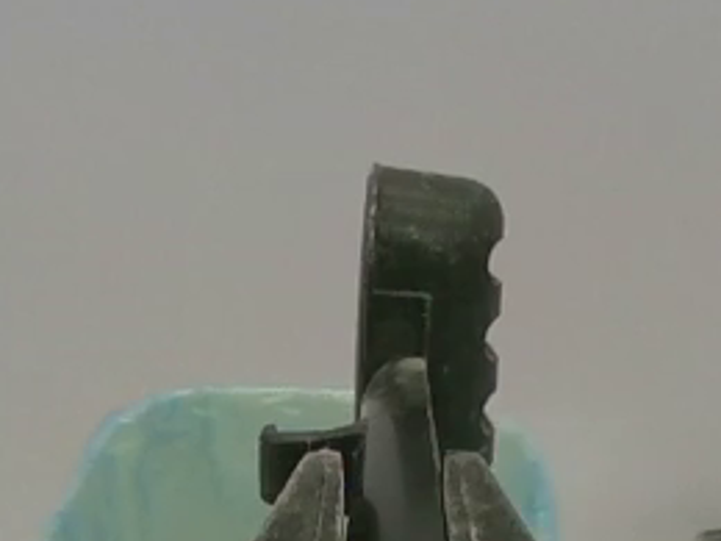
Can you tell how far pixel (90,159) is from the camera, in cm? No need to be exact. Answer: roughly 58 centimeters
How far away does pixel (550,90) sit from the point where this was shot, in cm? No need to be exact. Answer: roughly 59 centimeters
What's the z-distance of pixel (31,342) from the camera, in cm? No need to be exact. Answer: roughly 63 centimeters
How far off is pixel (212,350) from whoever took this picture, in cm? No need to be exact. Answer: roughly 65 centimeters
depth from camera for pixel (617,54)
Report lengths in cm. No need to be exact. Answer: roughly 59 centimeters
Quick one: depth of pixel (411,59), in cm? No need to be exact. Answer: roughly 57 centimeters
